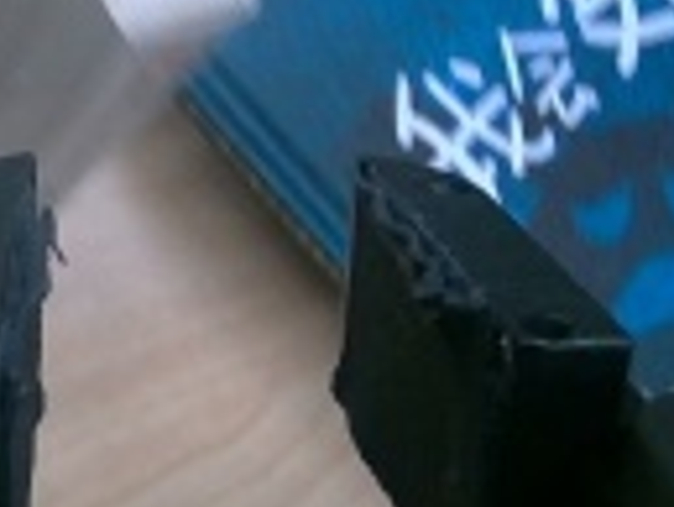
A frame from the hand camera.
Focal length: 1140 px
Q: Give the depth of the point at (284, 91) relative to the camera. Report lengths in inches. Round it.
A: roughly 9 inches
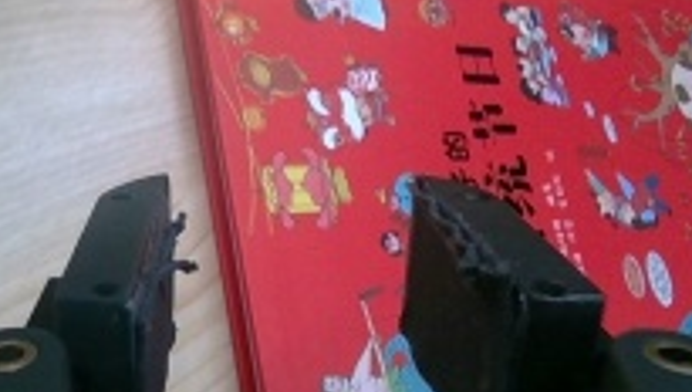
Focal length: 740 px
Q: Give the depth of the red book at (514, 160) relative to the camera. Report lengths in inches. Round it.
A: roughly 9 inches
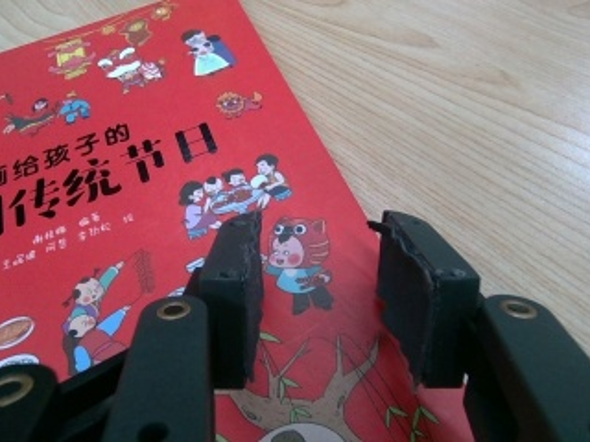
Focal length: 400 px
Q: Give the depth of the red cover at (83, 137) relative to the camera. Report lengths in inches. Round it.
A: roughly 6 inches
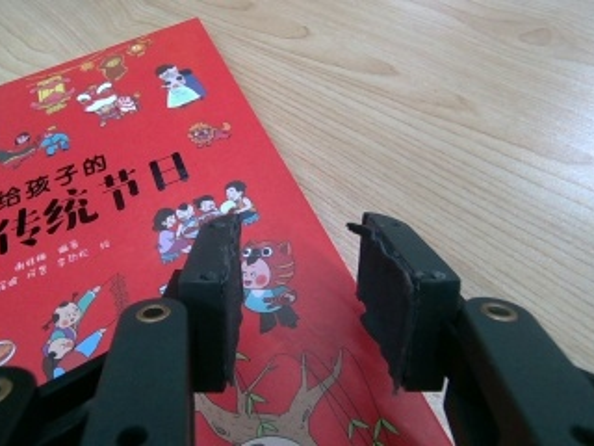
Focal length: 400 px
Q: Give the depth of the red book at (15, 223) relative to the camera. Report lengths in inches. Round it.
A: roughly 5 inches
